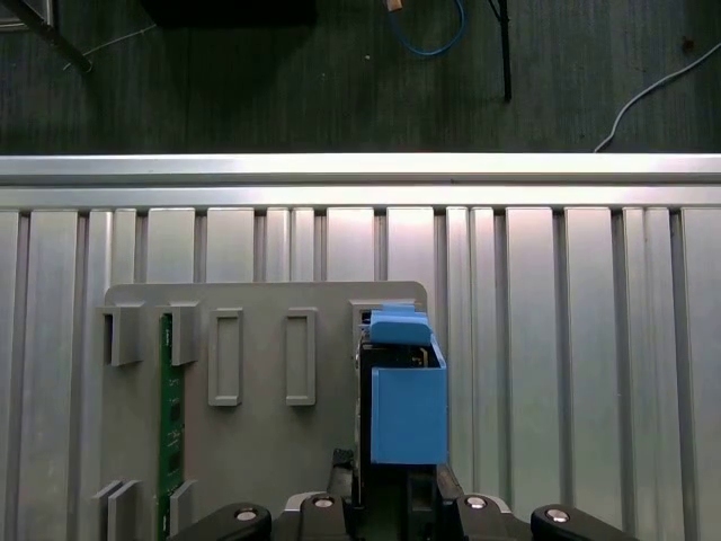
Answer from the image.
Between the spot at pixel (x=637, y=313) and the spot at pixel (x=694, y=113), the one more in the foreground is the spot at pixel (x=637, y=313).
A straight line from the spot at pixel (x=125, y=80) to the spot at pixel (x=694, y=113) would be 58.5 inches long.
The range from the camera to the spot at pixel (x=30, y=121) is 44.7 inches.
Seen from the camera, of the spot at pixel (x=139, y=452) and the spot at pixel (x=690, y=105) the further one is the spot at pixel (x=690, y=105).
The depth of the spot at pixel (x=568, y=42) is 46.1 inches.
The spot at pixel (x=125, y=80) is at a depth of 44.9 inches.
